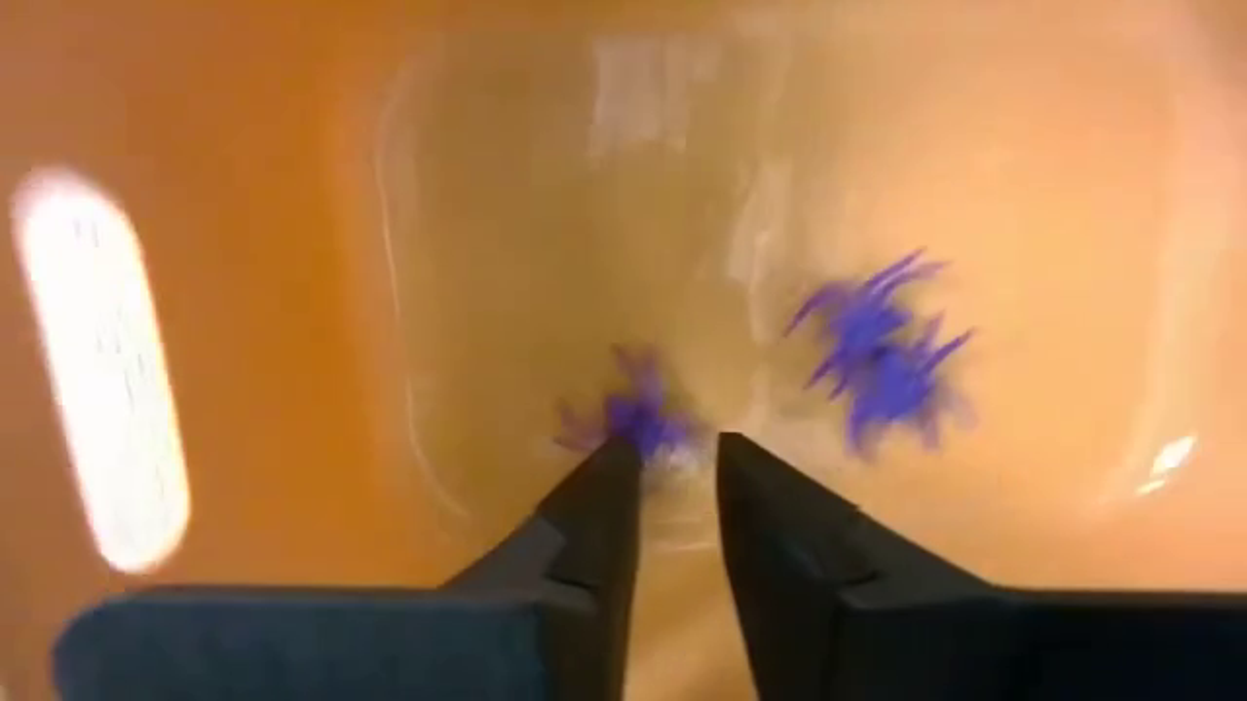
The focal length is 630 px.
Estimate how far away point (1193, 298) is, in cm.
12.1
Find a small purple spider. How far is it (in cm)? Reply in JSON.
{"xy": [864, 314], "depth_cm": 12.7}
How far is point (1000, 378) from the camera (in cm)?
12.9
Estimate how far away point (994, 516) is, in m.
0.13
